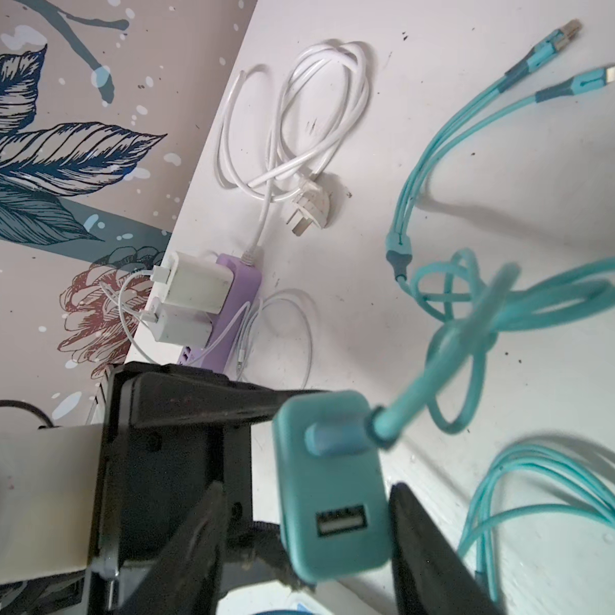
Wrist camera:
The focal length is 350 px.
If the teal charger plug gets picked up only if it is not farther from the camera than the purple power strip, does the teal charger plug get picked up?
yes

If you swept your eyes down from the top edge of the picture, which of the purple power strip or the teal charger plug would you come to first?
the purple power strip

If a fog effect that thickens with distance were added to this image, which of the purple power strip or the teal charger plug would stay more clearly visible?
the teal charger plug

